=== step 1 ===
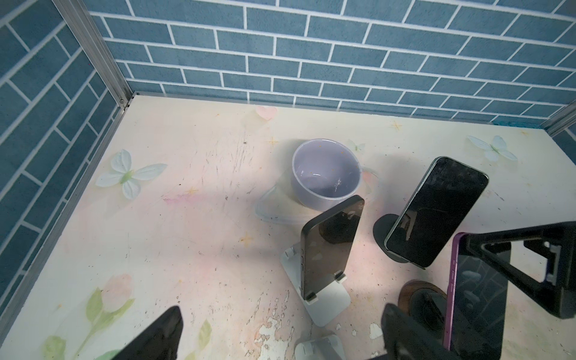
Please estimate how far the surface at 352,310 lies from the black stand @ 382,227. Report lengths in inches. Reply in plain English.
roughly 5.9 inches

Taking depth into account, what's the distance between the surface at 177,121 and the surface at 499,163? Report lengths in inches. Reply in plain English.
Around 30.5 inches, point to point.

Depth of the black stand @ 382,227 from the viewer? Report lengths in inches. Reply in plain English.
It's about 14.8 inches away.

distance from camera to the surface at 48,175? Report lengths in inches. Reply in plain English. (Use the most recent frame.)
14.2 inches from the camera.

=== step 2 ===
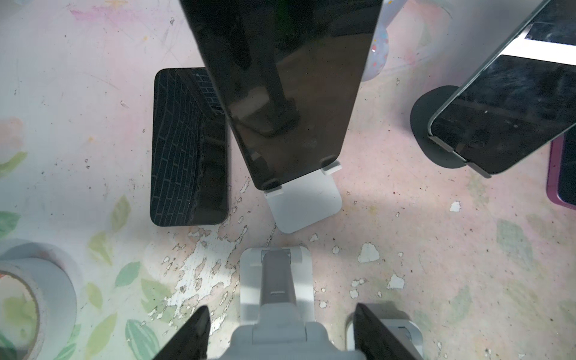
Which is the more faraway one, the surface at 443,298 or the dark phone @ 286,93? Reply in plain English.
The surface at 443,298 is the more distant one.

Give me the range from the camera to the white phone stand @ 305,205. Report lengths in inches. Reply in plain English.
Somewhere near 7.5 inches.

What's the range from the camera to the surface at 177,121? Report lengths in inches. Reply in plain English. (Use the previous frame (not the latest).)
I'd estimate 18.1 inches.

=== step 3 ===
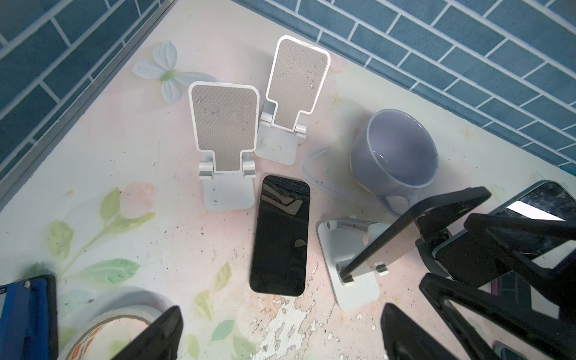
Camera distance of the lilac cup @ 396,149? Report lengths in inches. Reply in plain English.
It's 13.3 inches away.

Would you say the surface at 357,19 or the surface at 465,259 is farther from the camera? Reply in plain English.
The surface at 357,19 is further away.

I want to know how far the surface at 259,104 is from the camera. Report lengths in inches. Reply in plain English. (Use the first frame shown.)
Maybe 20.2 inches.

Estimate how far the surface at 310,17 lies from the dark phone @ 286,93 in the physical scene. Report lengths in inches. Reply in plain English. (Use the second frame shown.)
Around 1.1 inches, point to point.

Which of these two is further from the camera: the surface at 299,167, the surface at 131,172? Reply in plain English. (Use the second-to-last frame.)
The surface at 131,172.

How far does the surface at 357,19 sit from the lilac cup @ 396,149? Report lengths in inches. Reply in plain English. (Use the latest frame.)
Around 10.7 inches.

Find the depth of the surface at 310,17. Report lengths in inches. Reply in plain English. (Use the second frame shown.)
2.8 inches from the camera.

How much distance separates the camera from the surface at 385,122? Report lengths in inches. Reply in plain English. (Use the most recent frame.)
Approximately 12.3 inches.

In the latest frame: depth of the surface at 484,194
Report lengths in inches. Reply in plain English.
5.7 inches.

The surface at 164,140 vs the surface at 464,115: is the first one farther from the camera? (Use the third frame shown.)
nope

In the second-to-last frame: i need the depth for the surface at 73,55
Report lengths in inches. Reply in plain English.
Its depth is about 8.4 inches.

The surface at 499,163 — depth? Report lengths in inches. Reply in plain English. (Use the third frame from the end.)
19.4 inches, roughly.

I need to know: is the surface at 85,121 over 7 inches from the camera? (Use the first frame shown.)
yep

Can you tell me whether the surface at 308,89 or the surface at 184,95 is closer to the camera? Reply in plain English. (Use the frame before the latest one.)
The surface at 308,89 is in front.

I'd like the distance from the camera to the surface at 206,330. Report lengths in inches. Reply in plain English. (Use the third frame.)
It's roughly 8.9 inches from the lens.

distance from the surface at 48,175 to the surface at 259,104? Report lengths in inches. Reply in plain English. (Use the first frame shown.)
16.9 inches or so.

